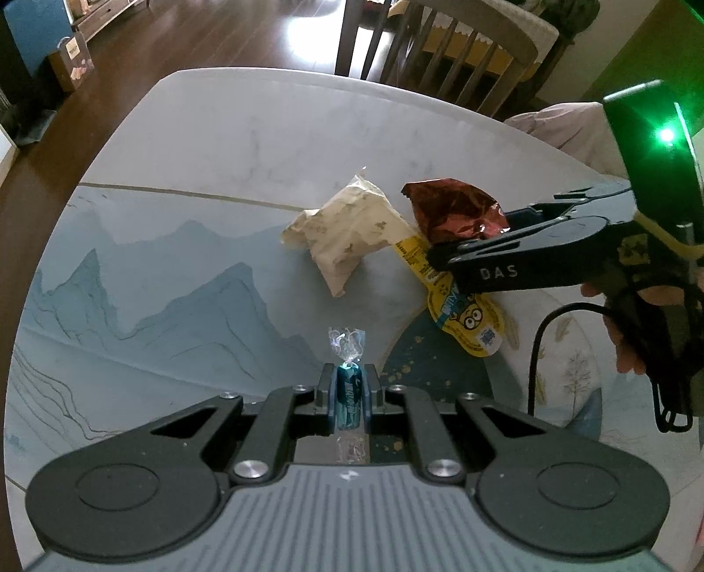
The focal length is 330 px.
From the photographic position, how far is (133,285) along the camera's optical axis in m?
0.21

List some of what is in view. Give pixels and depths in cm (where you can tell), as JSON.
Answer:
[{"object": "chair", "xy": [440, 49]}, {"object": "paper packet", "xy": [352, 233], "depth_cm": 20.9}, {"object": "flat pouch", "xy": [467, 317], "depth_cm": 23.6}, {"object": "foil bag", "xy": [453, 211], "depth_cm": 21.4}, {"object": "table", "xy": [273, 132], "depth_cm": 27.3}]

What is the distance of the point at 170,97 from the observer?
27.2cm

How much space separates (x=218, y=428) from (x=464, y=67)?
195.3 centimetres

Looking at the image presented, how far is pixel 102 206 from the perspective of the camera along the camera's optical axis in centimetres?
22.5

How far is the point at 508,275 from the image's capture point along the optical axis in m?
0.14

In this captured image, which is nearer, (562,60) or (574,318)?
(574,318)

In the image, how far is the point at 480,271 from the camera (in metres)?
0.15

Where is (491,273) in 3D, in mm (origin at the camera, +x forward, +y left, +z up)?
(145, -68, 10)

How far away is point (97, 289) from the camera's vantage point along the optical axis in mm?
205

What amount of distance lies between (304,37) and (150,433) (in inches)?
82.52

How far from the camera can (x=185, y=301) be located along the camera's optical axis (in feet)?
0.71

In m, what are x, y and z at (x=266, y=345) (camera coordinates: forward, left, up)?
(0.217, 0.055, -0.035)

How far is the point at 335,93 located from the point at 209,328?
26.4cm

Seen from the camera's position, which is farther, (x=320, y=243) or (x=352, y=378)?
(x=320, y=243)

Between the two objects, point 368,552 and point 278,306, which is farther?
point 278,306

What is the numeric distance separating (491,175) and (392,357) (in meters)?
0.21

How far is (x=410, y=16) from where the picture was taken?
116.2 cm
